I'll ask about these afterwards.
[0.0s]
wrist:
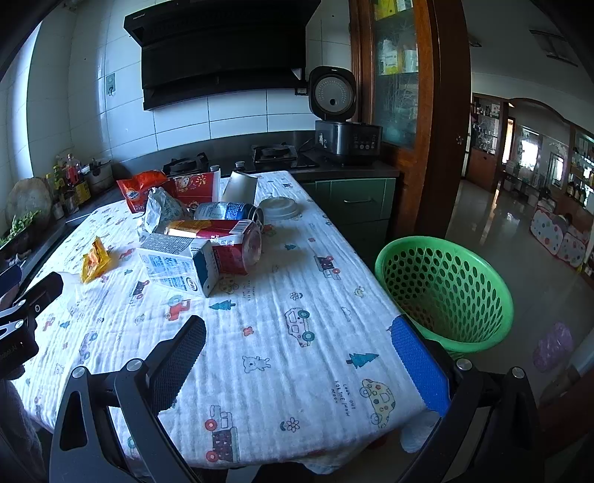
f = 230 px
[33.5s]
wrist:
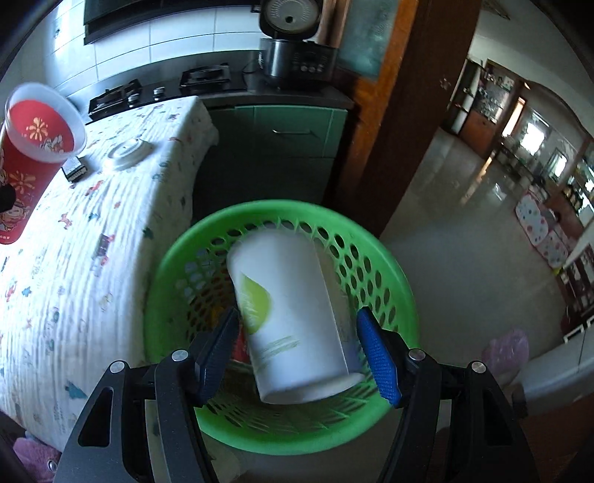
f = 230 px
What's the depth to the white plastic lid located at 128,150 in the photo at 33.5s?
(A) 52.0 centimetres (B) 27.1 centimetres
(B) 27.1 centimetres
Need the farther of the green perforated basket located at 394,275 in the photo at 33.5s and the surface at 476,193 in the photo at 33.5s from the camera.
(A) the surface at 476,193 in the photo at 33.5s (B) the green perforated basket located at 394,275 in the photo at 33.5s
(A) the surface at 476,193 in the photo at 33.5s
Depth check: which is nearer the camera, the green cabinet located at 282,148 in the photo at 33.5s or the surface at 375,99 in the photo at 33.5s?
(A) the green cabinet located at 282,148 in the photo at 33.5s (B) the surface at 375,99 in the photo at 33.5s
(B) the surface at 375,99 in the photo at 33.5s
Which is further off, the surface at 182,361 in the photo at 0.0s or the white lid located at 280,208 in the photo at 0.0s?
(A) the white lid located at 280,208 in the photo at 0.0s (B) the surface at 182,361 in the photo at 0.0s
(A) the white lid located at 280,208 in the photo at 0.0s
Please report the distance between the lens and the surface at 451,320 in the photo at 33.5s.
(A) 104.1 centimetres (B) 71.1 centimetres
(A) 104.1 centimetres
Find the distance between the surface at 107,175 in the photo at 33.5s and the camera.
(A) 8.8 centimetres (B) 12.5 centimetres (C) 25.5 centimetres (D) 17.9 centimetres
(C) 25.5 centimetres
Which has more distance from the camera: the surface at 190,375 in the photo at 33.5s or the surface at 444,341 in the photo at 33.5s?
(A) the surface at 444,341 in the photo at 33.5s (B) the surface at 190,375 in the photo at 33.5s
(A) the surface at 444,341 in the photo at 33.5s
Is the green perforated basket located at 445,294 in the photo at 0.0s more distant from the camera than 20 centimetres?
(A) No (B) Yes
(B) Yes
